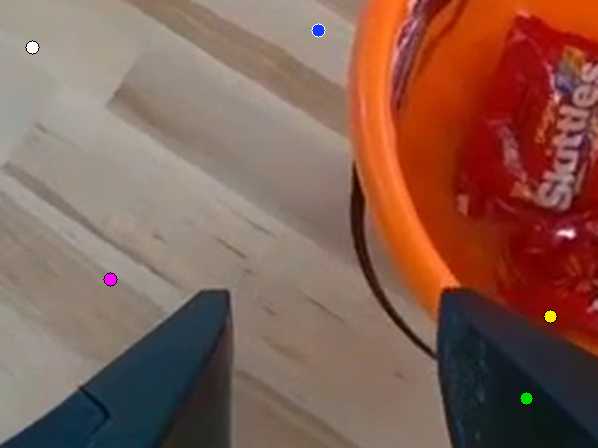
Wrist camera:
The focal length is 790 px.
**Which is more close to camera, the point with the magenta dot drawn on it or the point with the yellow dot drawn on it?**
The point with the yellow dot drawn on it.

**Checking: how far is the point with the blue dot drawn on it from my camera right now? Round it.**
33 cm.

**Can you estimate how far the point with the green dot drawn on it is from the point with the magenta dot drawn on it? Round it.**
26 cm.

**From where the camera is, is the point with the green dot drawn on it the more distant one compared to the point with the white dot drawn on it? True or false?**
False.

